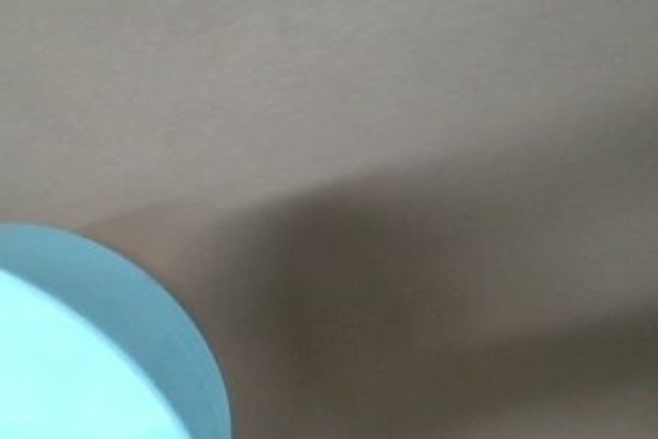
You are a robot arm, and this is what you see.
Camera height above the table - 27 cm.
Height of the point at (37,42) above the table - 0 cm.
